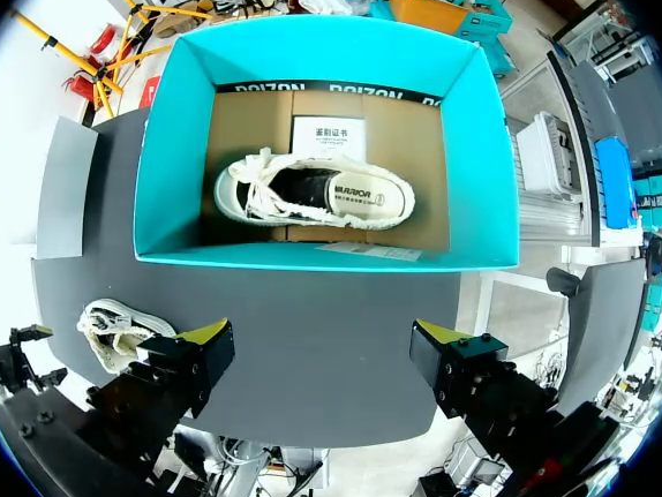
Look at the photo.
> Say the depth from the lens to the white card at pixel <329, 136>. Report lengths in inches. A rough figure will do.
around 13 inches
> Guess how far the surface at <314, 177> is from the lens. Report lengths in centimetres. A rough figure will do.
around 27 centimetres
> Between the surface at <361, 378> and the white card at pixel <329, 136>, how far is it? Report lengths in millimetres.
around 390 millimetres
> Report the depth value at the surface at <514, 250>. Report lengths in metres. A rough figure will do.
around 0.21 metres
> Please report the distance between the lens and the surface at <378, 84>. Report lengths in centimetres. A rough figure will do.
around 31 centimetres
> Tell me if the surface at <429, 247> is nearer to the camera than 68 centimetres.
yep
